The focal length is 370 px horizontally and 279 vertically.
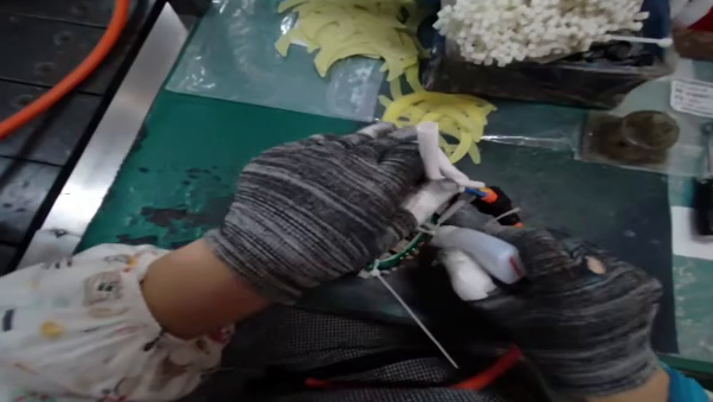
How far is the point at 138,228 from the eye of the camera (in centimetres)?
33.0

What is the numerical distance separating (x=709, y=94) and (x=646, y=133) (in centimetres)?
10.1

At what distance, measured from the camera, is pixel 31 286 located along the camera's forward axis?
0.190m

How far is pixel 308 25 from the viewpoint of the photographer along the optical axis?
0.395 m

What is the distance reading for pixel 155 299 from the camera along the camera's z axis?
0.172 meters

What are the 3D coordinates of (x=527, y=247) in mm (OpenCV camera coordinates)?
(89, 33, 191)

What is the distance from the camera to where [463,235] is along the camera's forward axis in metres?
0.230

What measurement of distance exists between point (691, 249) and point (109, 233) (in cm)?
51.9

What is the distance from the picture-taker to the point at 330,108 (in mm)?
362

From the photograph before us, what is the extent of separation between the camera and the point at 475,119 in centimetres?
36.2

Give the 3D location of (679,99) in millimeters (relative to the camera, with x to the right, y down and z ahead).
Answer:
(323, -134, 379)

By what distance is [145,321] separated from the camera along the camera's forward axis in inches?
6.78

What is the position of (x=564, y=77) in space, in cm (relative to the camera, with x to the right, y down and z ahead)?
(19.1, -14.9, 34.8)

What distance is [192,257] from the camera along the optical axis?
181 millimetres

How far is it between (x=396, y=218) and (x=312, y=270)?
0.054m

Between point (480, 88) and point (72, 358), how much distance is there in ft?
1.265

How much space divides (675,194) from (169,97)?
494 millimetres
